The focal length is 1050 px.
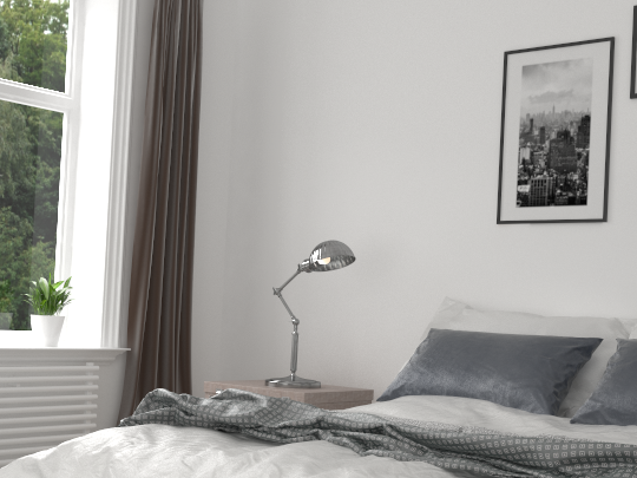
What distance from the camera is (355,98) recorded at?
5.51 m

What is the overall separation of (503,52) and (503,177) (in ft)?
1.95

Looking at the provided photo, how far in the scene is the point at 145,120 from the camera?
18.0ft

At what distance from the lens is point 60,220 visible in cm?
560

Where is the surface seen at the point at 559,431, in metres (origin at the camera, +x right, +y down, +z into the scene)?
(0.84, 0.67, 3.62)

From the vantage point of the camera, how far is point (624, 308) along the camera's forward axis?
14.6ft

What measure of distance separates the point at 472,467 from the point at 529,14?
9.21 feet

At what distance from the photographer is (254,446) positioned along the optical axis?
3024 millimetres

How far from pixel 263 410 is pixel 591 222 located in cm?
199

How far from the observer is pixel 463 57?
5101 mm

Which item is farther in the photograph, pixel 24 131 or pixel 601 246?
pixel 24 131

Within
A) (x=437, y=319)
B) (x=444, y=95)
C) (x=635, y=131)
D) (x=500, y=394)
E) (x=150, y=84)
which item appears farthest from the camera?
(x=150, y=84)

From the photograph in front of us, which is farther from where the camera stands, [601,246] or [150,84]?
[150,84]

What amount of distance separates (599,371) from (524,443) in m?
1.67

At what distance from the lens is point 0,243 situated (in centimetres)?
533

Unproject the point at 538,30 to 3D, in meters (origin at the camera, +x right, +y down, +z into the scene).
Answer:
(1.01, -0.96, 4.85)

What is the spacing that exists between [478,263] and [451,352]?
754mm

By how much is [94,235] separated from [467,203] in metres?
1.95

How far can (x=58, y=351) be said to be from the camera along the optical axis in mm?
5075

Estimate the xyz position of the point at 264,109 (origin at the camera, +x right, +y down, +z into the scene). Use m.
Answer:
(-0.30, -0.73, 5.93)

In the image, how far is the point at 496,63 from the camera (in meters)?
4.98

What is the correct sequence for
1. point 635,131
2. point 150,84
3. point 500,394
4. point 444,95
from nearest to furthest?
point 500,394 → point 635,131 → point 444,95 → point 150,84

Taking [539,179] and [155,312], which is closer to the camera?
[539,179]
